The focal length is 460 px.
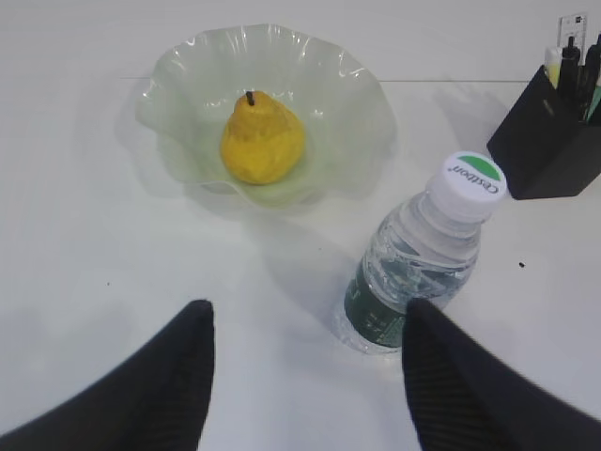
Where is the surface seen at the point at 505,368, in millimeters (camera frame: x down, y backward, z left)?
(29, -85, -38)

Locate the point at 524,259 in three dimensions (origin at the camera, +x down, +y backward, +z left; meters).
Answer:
(0.044, -0.411, -0.197)

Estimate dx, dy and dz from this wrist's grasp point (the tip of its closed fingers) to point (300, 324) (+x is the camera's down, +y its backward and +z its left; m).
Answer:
(0.050, -0.226, 0.003)

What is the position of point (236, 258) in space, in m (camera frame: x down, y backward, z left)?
(0.039, -0.369, 0.052)

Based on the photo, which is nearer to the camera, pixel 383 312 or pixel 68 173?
pixel 383 312

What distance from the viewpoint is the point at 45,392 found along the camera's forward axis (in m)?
0.296

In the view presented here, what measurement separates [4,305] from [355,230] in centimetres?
27.0

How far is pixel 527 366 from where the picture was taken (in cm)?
35.4

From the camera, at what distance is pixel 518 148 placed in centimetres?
43.6

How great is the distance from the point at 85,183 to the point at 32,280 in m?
0.091

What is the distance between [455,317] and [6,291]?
335mm

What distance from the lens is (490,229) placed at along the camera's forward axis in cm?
42.4

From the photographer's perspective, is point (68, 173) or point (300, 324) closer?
point (300, 324)

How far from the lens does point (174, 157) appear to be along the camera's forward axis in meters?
0.360

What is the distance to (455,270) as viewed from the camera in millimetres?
247

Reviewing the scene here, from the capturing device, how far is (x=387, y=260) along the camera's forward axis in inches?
10.16

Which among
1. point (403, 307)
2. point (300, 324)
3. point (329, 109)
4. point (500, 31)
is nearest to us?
point (403, 307)

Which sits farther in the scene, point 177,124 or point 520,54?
point 520,54

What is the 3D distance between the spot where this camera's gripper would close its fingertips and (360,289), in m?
0.178

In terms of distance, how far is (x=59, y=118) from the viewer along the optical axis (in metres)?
0.425

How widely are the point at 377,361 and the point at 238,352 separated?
0.332ft

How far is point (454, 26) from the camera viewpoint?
0.605 meters

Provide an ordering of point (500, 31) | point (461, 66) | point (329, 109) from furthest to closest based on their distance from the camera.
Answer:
point (500, 31), point (461, 66), point (329, 109)

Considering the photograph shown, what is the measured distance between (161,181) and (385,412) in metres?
0.256

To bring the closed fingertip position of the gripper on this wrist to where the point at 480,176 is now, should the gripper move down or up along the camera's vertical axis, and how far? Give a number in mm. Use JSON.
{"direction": "up", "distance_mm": 51}

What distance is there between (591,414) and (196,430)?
35.0 centimetres

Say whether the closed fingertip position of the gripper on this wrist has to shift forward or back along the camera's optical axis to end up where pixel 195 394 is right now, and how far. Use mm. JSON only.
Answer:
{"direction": "back", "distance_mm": 19}
